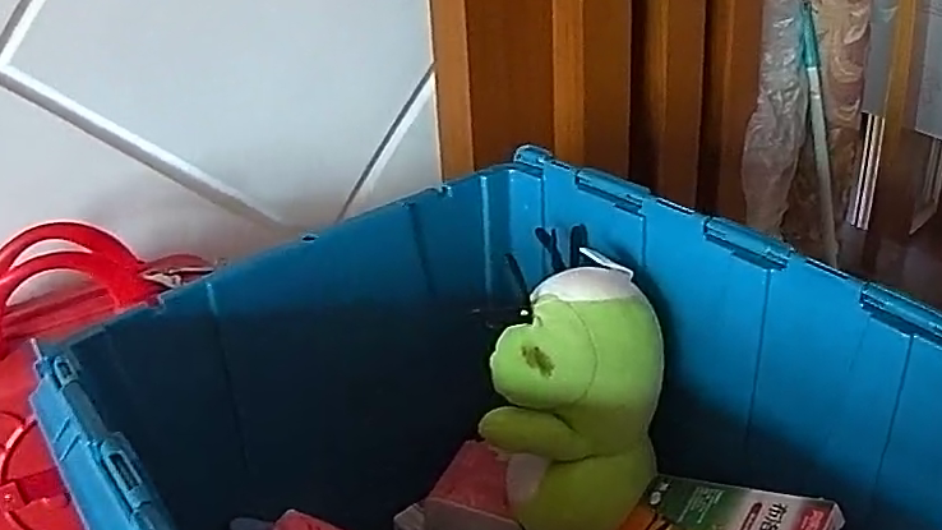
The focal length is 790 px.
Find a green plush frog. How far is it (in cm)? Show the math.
Position in the image: (577, 373)
Endpoints: (499, 407), (651, 418)
Apparent size = √((651 - 499)² + (418 - 407)²) = 152 px
True size ≈ 10.1 cm
Distance = focal length × true size / apparent size = 790 × 10.1 / 152 = 52.5 cm
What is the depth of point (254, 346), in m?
0.521
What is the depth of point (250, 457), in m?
0.546
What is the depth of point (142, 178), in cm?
68.8
